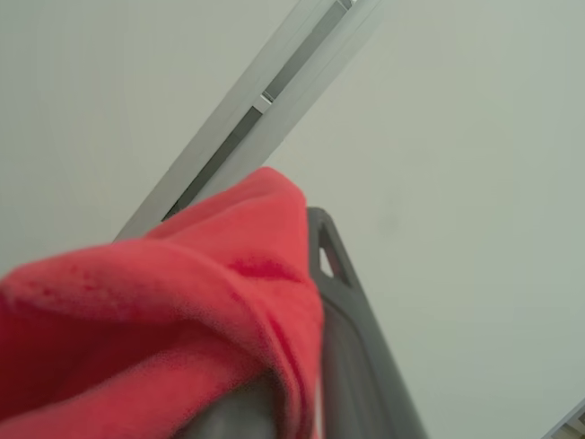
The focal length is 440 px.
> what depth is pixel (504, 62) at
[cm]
Roughly 59.0 centimetres.
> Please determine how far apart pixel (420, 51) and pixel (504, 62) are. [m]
That's roughly 0.135 metres.
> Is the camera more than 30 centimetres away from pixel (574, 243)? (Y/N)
Y.
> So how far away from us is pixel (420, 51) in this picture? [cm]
Close to 54.6 centimetres.
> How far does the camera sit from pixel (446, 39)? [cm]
54.8 centimetres.
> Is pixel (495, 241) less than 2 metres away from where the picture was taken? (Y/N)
Y.
